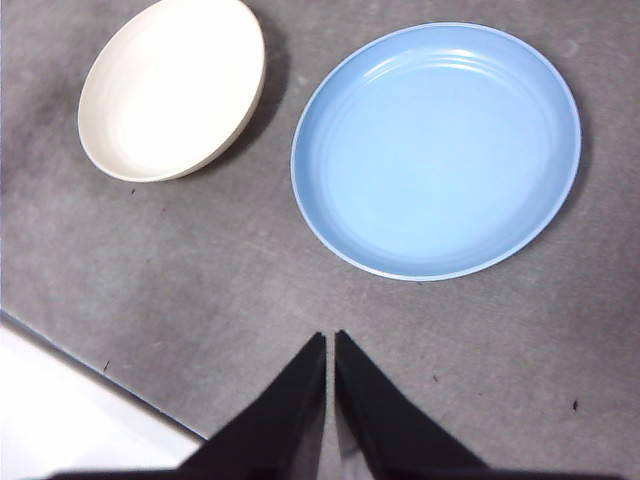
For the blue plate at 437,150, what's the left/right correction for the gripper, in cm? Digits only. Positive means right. 8.2
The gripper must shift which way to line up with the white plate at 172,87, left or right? left
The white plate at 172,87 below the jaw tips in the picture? no
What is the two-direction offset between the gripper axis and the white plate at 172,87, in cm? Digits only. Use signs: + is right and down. (-15.2, -5.0)
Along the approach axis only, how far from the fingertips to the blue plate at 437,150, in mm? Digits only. 235
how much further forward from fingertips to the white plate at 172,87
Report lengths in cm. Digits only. 36.4
